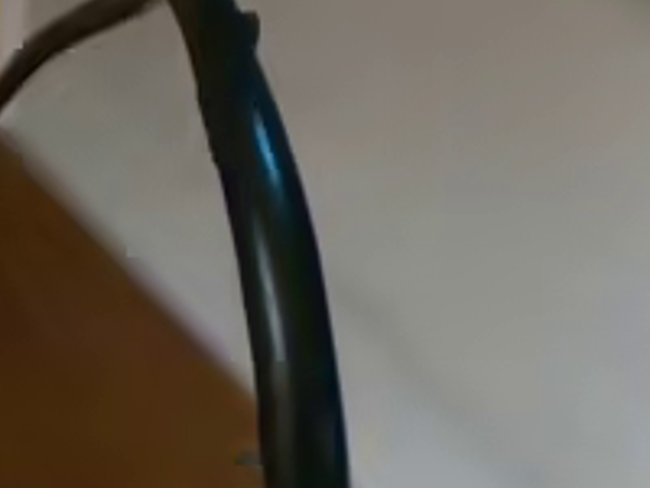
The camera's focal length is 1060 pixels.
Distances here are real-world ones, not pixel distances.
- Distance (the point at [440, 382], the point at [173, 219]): 7.7 inches.
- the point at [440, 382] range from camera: 20.6 inches.
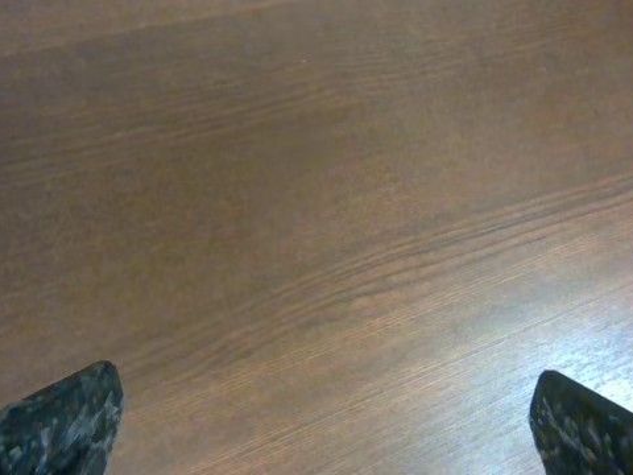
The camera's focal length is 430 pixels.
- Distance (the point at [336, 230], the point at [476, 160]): 5.8 inches.
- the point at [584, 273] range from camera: 14.9 inches.
